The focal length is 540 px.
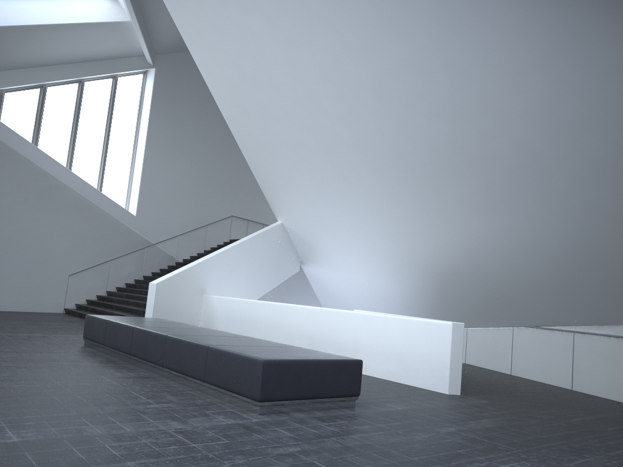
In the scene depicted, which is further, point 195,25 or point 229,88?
point 229,88

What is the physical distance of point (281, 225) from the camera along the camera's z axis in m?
18.2

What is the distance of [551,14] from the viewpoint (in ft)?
20.9

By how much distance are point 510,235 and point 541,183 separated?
168 centimetres

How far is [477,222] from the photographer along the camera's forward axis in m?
10.3

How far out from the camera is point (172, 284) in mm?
13387

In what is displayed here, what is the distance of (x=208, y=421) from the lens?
5132 millimetres

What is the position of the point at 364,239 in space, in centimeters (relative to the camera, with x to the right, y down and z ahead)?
(143, 17, 1446)

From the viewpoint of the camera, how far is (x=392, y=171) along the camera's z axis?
1118 cm

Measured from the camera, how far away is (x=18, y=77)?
16.7 metres

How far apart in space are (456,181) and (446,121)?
1364 mm

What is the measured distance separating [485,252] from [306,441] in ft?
23.5

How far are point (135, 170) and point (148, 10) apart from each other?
5885mm

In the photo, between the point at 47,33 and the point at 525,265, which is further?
the point at 47,33

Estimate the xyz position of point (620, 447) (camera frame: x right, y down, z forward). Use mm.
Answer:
(3249, 2250, 5678)

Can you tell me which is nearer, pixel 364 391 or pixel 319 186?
pixel 364 391

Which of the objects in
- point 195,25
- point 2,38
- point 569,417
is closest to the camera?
point 569,417

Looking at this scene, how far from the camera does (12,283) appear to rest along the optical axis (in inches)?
654

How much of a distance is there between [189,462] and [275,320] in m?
7.99

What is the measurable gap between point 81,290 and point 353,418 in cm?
1517

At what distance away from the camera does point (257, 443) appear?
4.52 m

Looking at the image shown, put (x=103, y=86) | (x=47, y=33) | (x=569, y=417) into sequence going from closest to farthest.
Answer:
(x=569, y=417) < (x=47, y=33) < (x=103, y=86)

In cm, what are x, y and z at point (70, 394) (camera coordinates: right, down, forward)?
(-254, 171, 570)
